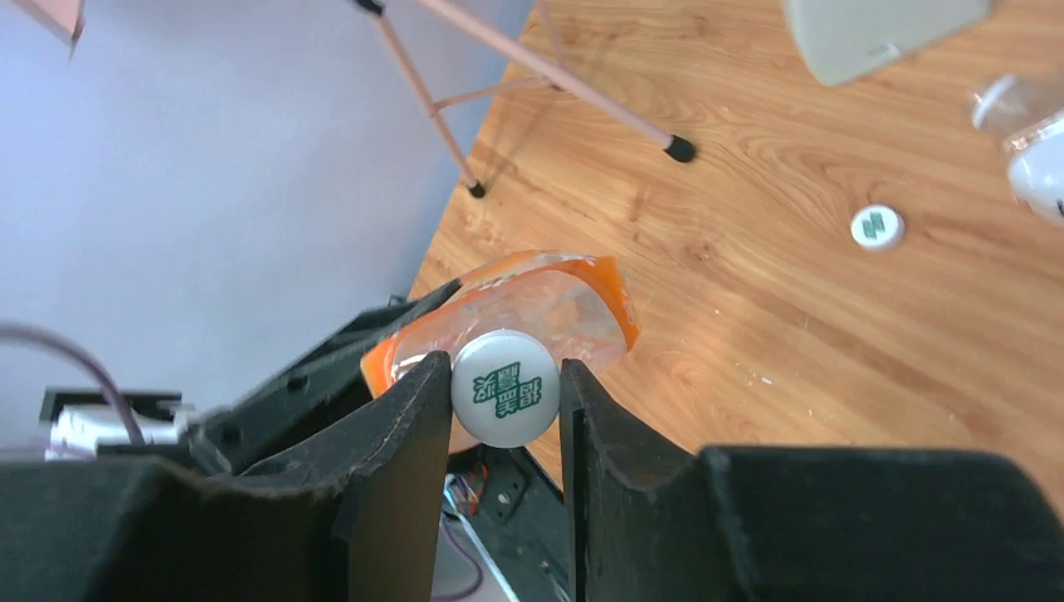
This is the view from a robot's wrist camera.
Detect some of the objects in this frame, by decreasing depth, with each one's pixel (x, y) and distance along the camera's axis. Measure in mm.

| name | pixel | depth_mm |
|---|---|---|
| clear plastic bottle | [1025, 116] | 309 |
| clear orange plastic container | [579, 306] | 180 |

